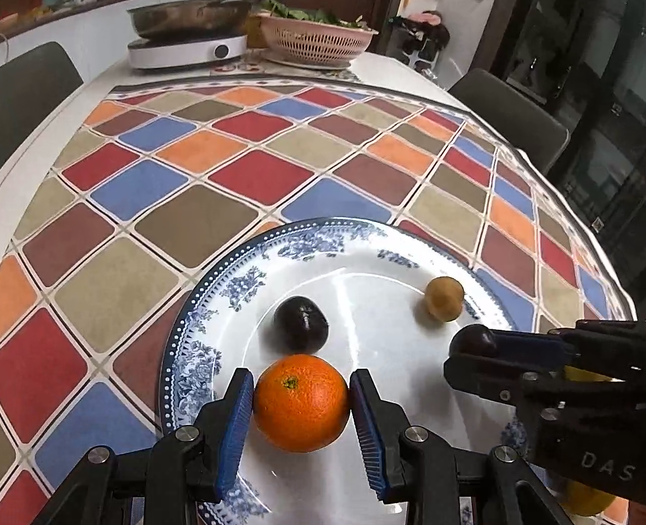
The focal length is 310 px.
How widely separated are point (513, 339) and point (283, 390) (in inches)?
4.60

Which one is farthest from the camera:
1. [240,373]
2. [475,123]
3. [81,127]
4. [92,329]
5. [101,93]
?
[475,123]

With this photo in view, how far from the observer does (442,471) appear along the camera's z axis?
5.8cm

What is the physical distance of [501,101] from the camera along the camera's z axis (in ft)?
1.97

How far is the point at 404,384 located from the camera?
0.503 ft

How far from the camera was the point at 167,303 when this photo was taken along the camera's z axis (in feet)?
0.52

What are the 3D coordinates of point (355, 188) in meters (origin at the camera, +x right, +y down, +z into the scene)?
(0.029, -0.066, 0.265)

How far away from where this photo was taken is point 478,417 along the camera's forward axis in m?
0.15

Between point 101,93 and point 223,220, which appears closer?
point 223,220

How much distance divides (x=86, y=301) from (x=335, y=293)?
15.6 centimetres

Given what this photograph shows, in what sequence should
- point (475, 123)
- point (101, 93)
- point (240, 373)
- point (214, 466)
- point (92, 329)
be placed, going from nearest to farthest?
point (214, 466)
point (240, 373)
point (92, 329)
point (101, 93)
point (475, 123)

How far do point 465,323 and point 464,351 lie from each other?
54 mm

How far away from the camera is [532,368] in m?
0.10

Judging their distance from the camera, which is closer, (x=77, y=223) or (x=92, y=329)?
(x=92, y=329)

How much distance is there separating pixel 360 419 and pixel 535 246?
1.026 ft

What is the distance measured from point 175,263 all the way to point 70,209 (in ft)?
0.42

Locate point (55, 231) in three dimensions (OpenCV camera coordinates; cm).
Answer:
(-21.0, -3.3, 17.4)

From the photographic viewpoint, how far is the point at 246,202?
0.23 m

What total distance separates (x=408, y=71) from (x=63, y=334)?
3.183 feet

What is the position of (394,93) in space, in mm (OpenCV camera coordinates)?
(143, -331, 521)

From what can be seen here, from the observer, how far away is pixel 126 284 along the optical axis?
0.526 ft

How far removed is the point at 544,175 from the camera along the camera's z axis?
51.9cm

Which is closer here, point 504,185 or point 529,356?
point 529,356
